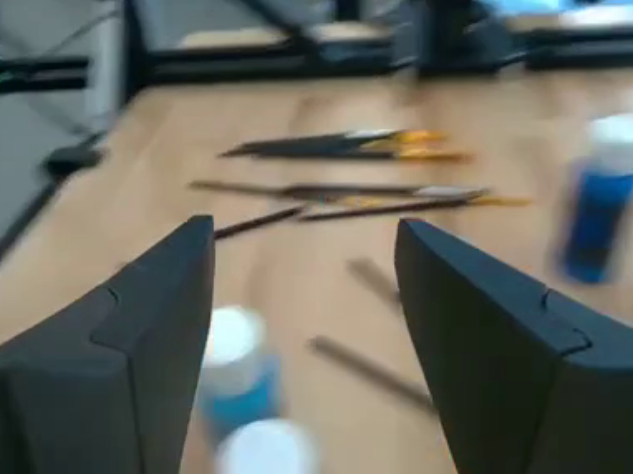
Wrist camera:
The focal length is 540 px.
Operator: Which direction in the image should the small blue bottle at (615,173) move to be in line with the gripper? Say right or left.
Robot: left
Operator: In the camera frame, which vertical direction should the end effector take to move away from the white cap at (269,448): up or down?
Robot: up
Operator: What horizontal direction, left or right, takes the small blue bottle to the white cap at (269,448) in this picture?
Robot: left
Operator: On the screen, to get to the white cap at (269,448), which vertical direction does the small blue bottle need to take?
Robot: down
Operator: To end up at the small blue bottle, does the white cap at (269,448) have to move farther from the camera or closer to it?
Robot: farther
